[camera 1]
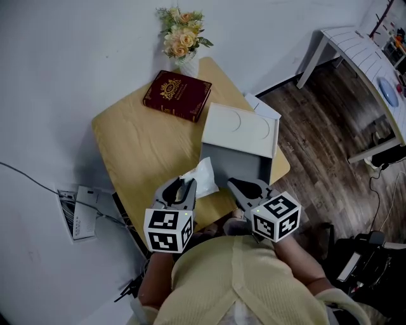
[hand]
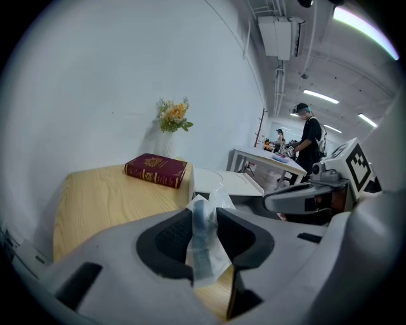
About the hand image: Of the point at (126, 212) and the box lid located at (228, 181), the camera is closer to the point at (126, 212).
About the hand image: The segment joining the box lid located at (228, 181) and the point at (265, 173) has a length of 302.9cm.
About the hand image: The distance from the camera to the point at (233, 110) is 102.1cm.
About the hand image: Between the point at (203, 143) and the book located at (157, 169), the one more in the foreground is the book located at (157, 169).
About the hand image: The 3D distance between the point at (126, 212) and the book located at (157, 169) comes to 17.5cm.
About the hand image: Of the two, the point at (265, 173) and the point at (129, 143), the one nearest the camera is the point at (129, 143).
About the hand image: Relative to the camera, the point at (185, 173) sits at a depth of 44.8cm.
